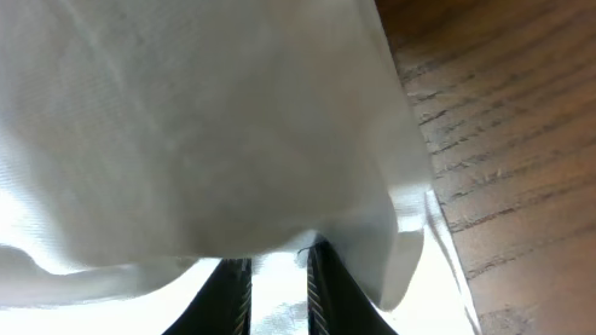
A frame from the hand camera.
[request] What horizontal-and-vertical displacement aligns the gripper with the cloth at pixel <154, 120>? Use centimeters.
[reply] 2.5 centimeters left; 4.0 centimeters up.
